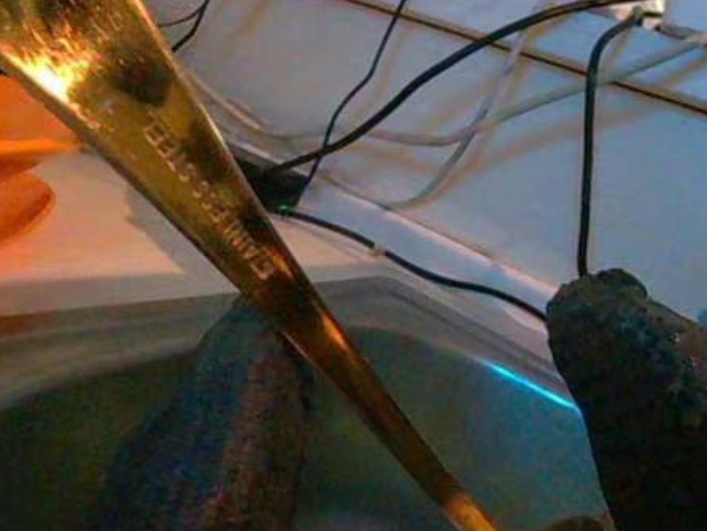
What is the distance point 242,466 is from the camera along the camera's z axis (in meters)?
0.065

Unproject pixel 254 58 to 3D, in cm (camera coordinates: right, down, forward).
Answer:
(-9.6, -20.4, 62.5)

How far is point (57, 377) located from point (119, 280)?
0.312ft

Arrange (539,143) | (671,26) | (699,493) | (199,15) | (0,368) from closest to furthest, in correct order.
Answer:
(699,493) → (0,368) → (671,26) → (539,143) → (199,15)

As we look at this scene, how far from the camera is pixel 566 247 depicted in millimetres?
476

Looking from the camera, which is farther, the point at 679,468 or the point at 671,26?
the point at 671,26

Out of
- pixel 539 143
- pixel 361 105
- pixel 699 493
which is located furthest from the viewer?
pixel 361 105

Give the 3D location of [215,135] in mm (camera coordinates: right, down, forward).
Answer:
(-16, -15, 74)

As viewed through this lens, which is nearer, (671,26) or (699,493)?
(699,493)

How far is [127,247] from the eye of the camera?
385 mm

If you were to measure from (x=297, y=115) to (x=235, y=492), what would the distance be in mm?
563

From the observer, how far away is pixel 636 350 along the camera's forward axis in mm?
76

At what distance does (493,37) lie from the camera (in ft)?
1.435

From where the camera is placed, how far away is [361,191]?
57.7cm

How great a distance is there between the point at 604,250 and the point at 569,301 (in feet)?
1.282

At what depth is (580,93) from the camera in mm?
457

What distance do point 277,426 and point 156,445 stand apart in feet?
0.042

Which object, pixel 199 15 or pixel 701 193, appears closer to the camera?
pixel 701 193

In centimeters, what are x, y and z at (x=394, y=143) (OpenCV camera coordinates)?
(3.6, -10.6, 55.1)

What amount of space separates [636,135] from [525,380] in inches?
7.61

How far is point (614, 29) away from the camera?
1.321 ft

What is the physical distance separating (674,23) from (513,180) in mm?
158

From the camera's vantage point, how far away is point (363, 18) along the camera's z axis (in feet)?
1.813
